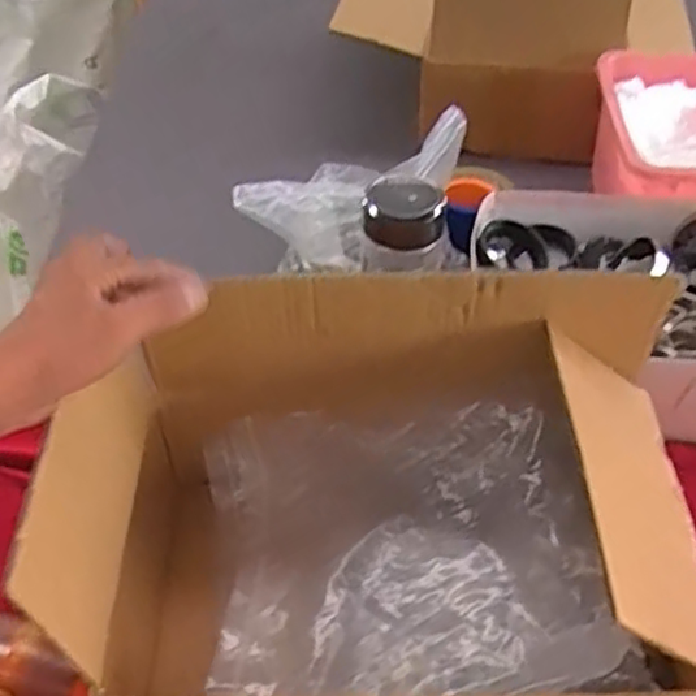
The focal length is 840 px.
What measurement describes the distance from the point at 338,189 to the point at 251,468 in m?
0.316

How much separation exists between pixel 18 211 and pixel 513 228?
716mm

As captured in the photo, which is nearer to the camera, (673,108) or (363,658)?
(363,658)

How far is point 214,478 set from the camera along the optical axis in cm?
67.7

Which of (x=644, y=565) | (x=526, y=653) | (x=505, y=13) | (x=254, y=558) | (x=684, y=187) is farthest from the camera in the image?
(x=505, y=13)

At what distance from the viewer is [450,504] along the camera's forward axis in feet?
1.986

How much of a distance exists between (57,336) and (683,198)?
25.11 inches

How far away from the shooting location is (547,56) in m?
1.257

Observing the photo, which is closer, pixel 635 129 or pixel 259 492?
pixel 259 492

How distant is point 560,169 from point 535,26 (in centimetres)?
25.2

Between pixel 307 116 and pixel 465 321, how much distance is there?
3.664 ft

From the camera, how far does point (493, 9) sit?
1.158 m

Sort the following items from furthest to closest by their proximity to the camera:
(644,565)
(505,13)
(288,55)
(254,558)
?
(288,55)
(505,13)
(254,558)
(644,565)

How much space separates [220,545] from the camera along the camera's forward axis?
0.643m

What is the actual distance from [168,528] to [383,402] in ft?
0.645

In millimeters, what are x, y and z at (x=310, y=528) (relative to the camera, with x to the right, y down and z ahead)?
(-29, 139, 636)

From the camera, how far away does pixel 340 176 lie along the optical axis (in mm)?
877

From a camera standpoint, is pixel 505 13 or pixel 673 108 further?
pixel 505 13

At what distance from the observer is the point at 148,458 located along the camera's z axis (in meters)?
0.651

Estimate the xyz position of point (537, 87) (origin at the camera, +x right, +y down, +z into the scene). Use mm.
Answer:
(234, -319, 1060)

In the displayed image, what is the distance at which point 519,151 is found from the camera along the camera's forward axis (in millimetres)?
1071

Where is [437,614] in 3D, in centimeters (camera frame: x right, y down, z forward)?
(6.1, 18.1, 55.9)

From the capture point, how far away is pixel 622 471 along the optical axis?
0.522 meters
